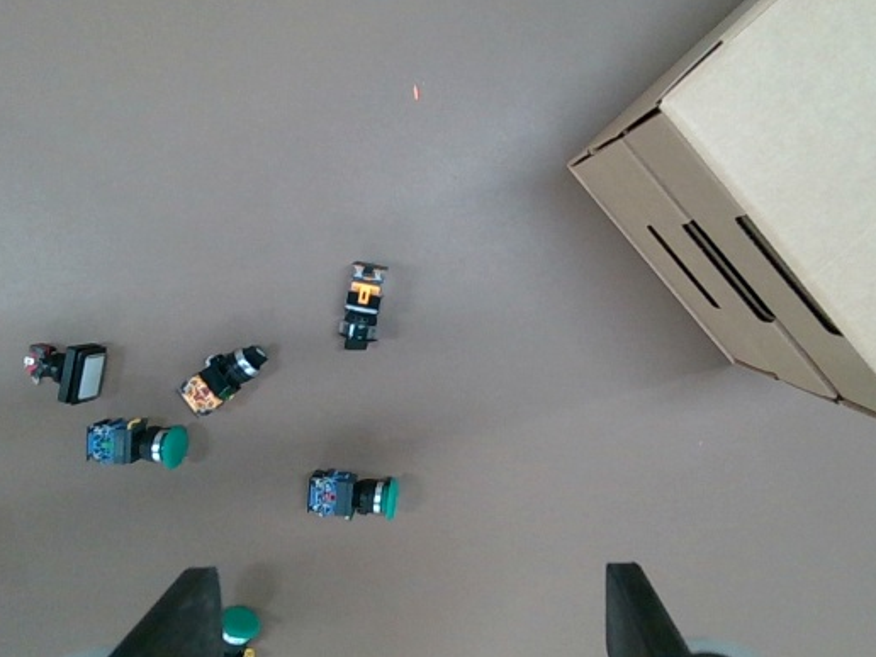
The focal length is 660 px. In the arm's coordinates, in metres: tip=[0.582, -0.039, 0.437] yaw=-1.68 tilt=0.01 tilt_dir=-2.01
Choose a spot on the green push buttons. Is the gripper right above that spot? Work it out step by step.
Green push buttons: at (357, 494)
Spot straight below the gripper: (437, 345)
Offset right in the image ≈ -0.074 m
Offset up in the image ≈ -0.132 m
Image right, in the arm's axes = (cos(yaw), sin(yaw)) = (cos(-1.68), sin(-1.68)) = (-0.109, -0.994)
Image up, in the arm's axes = (-sin(yaw), cos(yaw)) = (0.994, -0.109)
Move = offset right × image right + offset up × image up = -0.074 × (-0.109, -0.994) + (-0.132) × (0.994, -0.109) = (-0.123, 0.088) m
Goal = tip + move = (0.582, -0.039) + (-0.123, 0.088) = (0.459, 0.049) m
Length of the move = √((-0.123)² + 0.088²) = 0.151 m
Lined up (within 0.02 m)? 0.151 ≥ 0.02, so no
